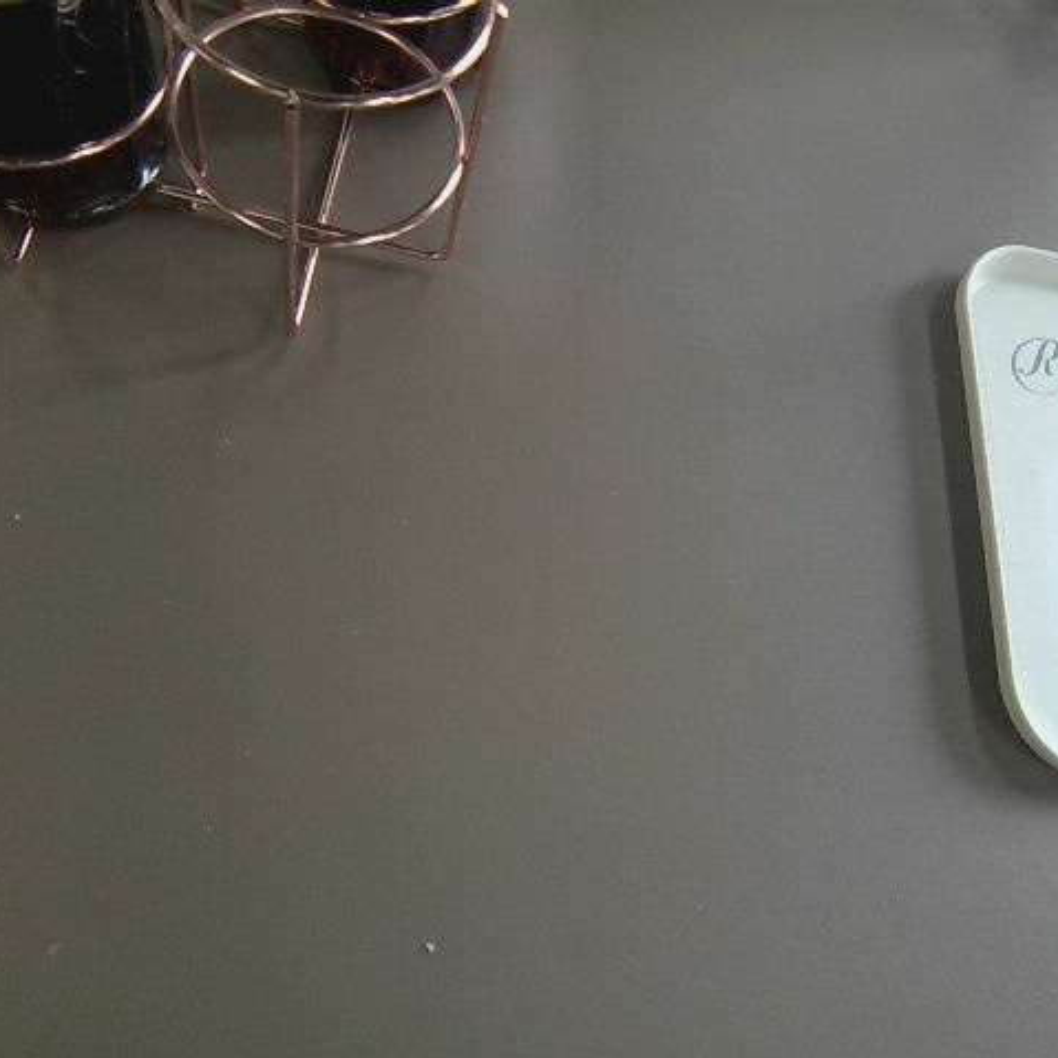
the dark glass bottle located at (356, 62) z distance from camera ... 14 inches.
